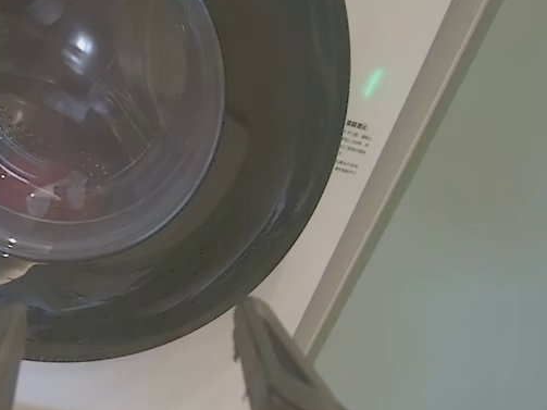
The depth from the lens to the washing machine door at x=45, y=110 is 46.1 cm.
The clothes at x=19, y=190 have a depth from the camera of 48.0 cm.
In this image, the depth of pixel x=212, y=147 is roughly 48.2 cm.
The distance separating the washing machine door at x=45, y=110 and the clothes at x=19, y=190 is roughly 8.3 cm.
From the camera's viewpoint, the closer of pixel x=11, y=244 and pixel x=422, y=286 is pixel x=11, y=244.
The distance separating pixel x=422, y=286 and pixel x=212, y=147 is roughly 28.1 cm.
